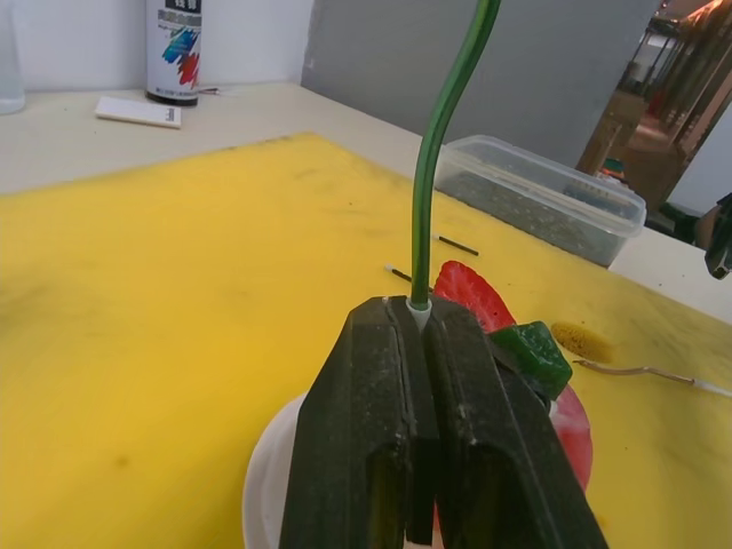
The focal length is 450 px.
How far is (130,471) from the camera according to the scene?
15.9 cm

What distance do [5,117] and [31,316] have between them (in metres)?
0.33

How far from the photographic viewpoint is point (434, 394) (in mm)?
65

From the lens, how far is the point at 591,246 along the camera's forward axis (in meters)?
0.43

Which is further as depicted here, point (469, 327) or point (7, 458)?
point (7, 458)

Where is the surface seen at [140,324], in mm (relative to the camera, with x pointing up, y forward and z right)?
(-23, 220, -113)

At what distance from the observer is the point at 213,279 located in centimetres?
26.3

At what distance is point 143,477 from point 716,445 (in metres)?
0.29

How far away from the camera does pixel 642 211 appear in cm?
45.6

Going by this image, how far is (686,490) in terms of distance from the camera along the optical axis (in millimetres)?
215

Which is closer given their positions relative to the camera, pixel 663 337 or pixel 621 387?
pixel 621 387

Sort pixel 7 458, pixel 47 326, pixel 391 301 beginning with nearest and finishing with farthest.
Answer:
pixel 391 301 < pixel 7 458 < pixel 47 326

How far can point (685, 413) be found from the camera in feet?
0.87

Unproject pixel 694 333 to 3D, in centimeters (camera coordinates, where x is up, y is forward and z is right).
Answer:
(-4.4, 35.7, 26.0)

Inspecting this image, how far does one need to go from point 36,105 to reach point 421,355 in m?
0.56

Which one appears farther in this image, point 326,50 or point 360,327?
point 326,50

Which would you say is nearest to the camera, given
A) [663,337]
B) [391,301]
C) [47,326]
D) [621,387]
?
[391,301]

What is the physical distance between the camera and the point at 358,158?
1.706 ft

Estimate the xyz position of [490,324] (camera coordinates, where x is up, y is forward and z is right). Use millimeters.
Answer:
(-13, 121, 33)

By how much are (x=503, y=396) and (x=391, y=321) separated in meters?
0.02

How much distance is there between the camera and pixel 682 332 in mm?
353

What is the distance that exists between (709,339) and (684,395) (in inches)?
4.20

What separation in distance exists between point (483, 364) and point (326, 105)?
30.82 inches
